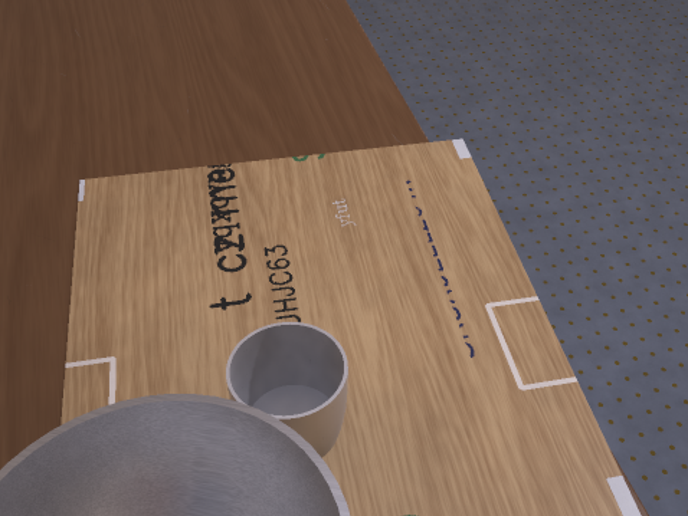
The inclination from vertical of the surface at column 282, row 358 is 4 degrees.
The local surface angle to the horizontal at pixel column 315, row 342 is 89 degrees.
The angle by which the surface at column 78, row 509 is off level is 57 degrees.
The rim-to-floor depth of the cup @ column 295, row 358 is 0.054 meters.
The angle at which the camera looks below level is 45 degrees.
